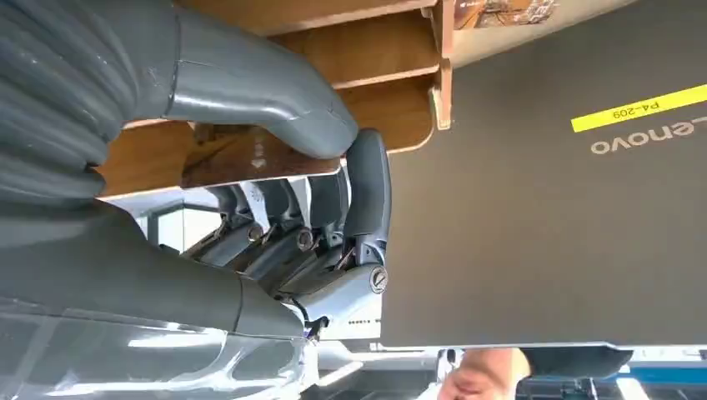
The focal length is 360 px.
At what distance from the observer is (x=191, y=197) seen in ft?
10.410

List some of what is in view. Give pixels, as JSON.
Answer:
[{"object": "brown card", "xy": [243, 159]}]

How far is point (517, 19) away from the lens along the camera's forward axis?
0.275 m

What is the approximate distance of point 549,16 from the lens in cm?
27.5

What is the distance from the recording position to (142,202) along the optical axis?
321.3cm
